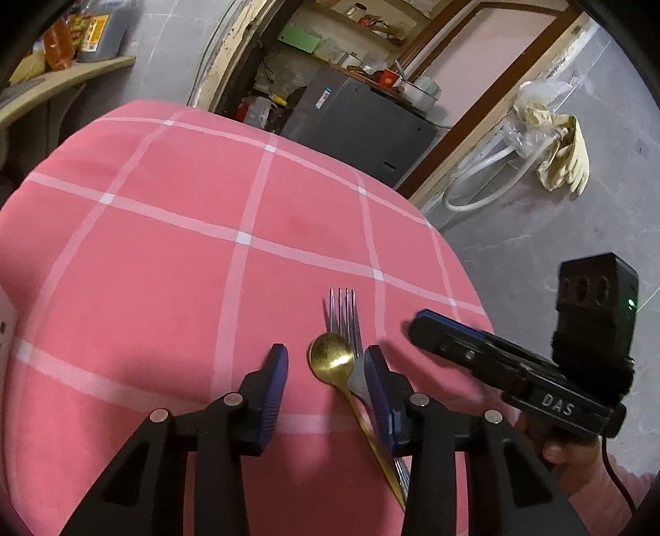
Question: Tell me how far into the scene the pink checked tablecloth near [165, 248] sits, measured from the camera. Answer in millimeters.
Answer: 119

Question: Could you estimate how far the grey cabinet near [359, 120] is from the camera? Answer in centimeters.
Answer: 82.1

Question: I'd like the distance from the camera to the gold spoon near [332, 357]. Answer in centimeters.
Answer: 13.0

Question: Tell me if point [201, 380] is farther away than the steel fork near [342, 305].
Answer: no

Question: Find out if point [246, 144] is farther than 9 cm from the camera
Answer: yes

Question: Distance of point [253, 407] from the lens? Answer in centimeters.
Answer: 7.7

